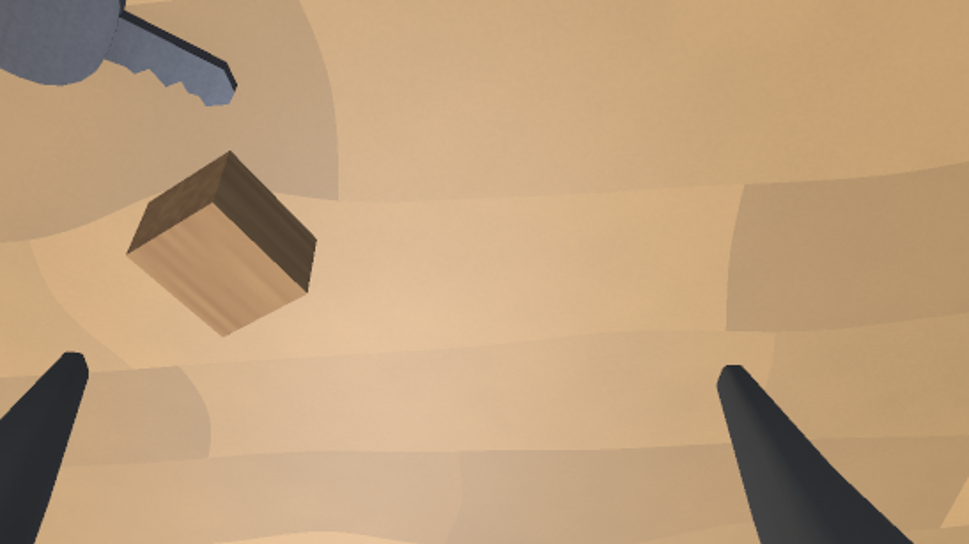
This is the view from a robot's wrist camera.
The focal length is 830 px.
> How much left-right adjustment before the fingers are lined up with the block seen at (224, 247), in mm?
left 29 millimetres
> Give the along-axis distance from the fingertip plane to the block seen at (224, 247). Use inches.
approx. 0.3 inches
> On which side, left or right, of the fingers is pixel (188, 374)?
left
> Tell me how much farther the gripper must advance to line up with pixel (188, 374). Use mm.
approx. 24 millimetres
